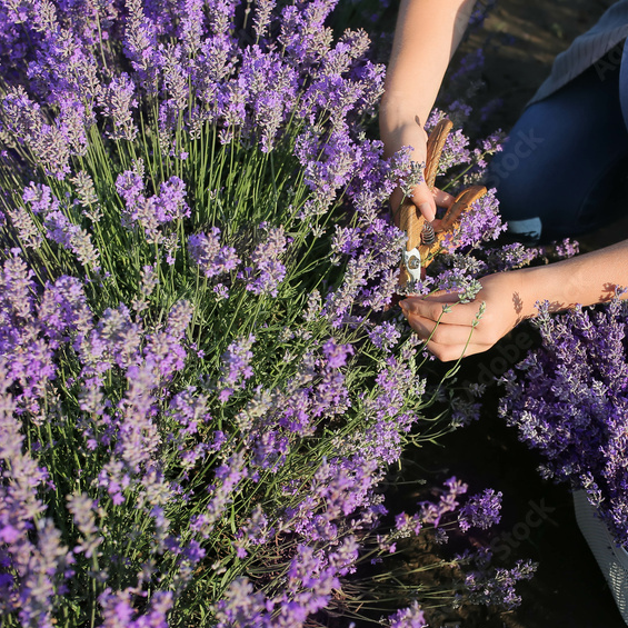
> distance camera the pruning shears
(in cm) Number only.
79.9
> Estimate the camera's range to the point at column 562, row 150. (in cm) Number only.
106.6
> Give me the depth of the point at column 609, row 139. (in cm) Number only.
108.4
